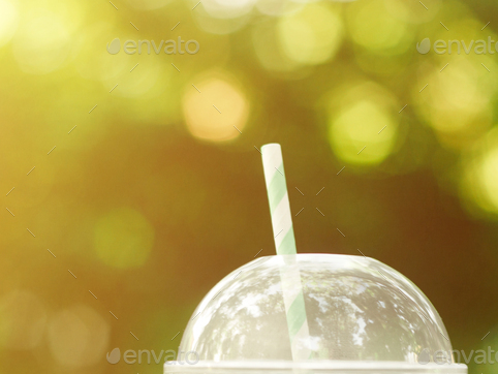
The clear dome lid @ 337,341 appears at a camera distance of 0.383 metres.
